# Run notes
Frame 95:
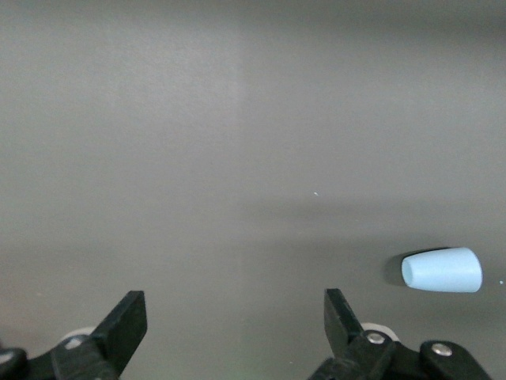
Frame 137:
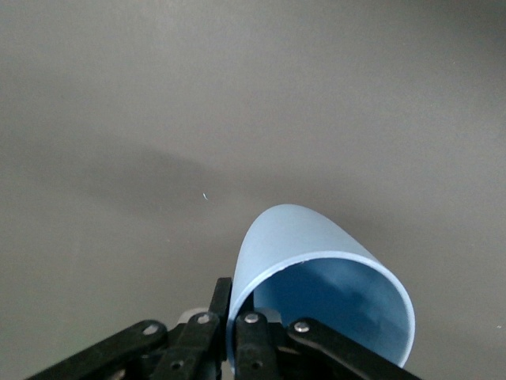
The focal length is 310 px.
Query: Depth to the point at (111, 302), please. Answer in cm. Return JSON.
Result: {"result_cm": 41.5}
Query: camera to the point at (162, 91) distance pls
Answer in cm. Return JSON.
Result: {"result_cm": 33.0}
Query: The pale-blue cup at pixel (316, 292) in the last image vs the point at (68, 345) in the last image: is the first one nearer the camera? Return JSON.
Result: {"result": true}
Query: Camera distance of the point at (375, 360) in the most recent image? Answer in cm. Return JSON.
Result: {"result_cm": 9.3}
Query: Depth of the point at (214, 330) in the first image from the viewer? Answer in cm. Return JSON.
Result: {"result_cm": 59.4}
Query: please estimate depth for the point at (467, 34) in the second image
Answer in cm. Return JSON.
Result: {"result_cm": 30.3}
